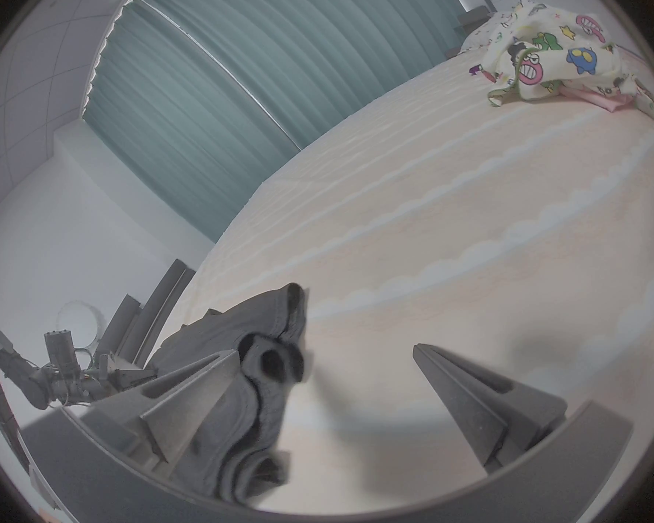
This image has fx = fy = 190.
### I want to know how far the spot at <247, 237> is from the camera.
about 455 millimetres

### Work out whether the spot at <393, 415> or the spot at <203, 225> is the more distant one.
the spot at <203, 225>

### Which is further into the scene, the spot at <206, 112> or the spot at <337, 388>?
the spot at <206, 112>

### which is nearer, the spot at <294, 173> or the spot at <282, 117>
the spot at <294, 173>

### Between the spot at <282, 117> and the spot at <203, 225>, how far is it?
about 1575 millimetres

